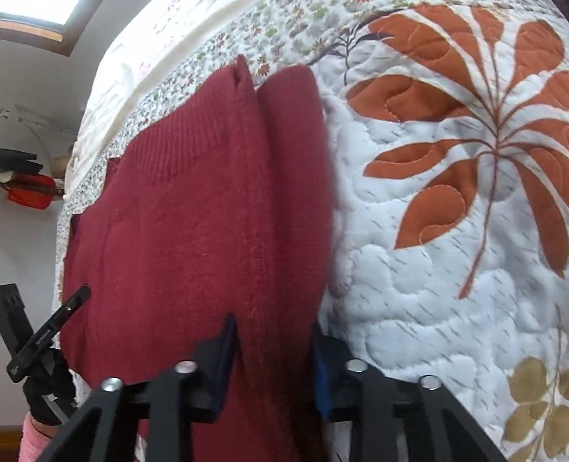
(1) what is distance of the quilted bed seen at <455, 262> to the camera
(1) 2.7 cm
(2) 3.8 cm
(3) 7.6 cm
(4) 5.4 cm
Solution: (3)
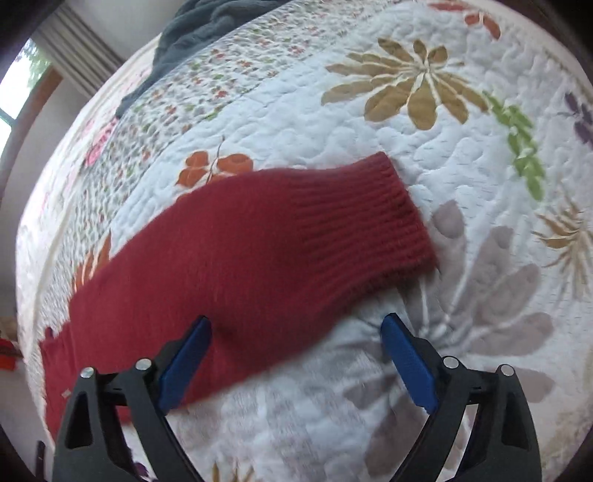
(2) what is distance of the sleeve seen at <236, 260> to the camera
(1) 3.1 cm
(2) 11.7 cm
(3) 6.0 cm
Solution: (2)
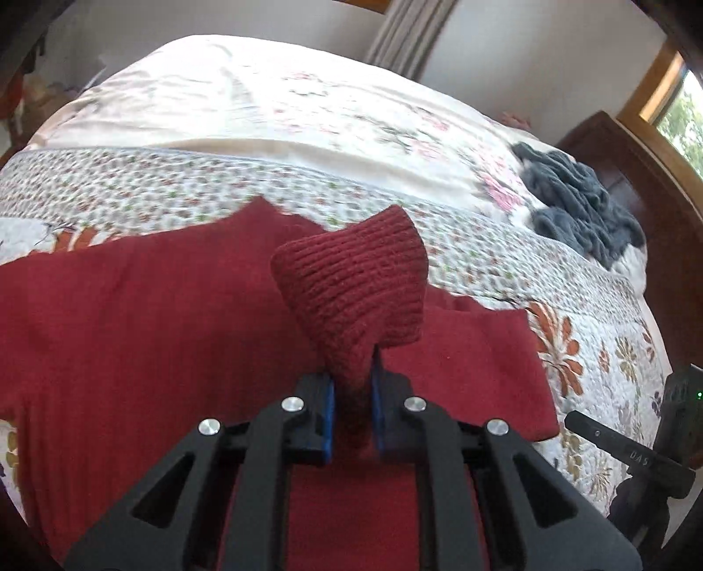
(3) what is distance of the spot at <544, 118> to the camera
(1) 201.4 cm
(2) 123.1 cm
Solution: (2)
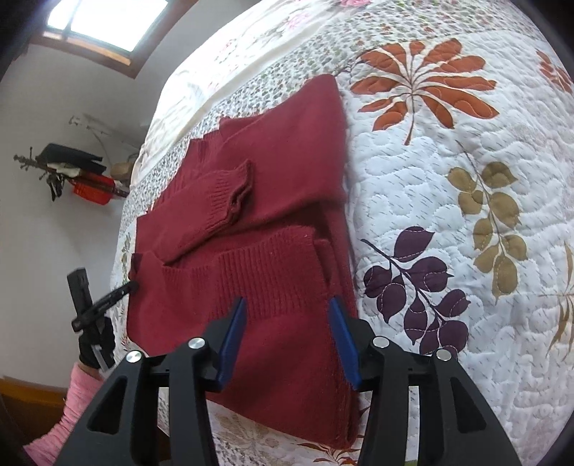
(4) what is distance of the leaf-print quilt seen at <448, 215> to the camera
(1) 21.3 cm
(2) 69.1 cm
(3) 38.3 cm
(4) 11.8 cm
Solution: (4)
